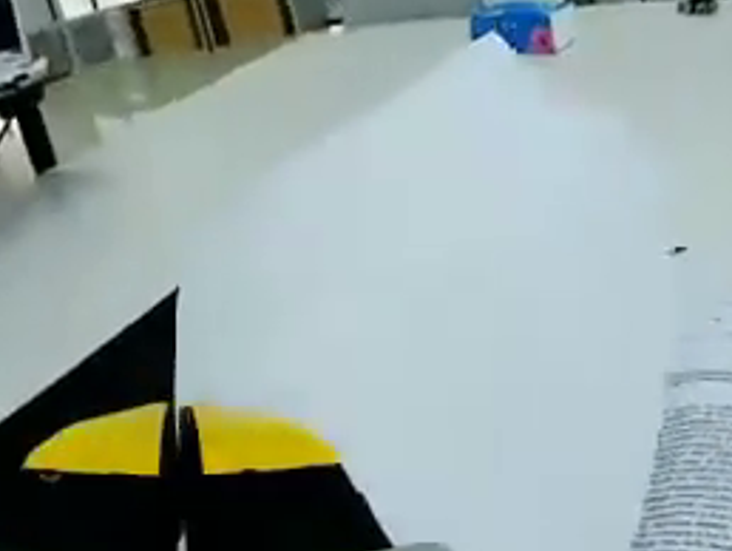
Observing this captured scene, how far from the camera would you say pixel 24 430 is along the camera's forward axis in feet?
0.903

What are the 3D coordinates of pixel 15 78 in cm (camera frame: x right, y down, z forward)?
(-32.0, -17.8, 45.9)

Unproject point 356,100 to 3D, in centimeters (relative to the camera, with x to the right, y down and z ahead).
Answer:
(-0.8, -21.2, 71.5)

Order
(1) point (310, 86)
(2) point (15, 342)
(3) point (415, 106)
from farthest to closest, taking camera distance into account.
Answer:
(1) point (310, 86), (3) point (415, 106), (2) point (15, 342)

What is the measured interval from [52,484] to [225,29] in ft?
19.116

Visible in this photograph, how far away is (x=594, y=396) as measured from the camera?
24.8 cm

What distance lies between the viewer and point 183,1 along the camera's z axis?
499.1 cm

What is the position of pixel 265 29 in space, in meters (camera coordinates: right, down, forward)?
(-0.920, -2.379, 5.404)

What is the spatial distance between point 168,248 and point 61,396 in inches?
6.86

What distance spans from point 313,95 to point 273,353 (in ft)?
1.772

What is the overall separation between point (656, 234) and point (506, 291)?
111mm

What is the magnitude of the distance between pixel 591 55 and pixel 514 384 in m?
0.589

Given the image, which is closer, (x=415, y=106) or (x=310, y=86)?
(x=415, y=106)

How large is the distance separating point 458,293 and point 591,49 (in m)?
0.559

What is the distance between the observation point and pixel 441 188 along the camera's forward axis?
1.502ft

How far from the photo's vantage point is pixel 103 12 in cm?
472.8

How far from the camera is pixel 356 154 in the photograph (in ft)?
1.820

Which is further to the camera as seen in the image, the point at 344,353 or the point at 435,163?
the point at 435,163

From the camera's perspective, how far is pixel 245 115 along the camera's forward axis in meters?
0.751

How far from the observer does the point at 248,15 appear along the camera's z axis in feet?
17.283

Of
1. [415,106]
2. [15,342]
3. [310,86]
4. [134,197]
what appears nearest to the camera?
[15,342]

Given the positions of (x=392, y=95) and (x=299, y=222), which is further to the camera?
(x=392, y=95)

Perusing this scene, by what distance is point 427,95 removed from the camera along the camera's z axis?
682 millimetres
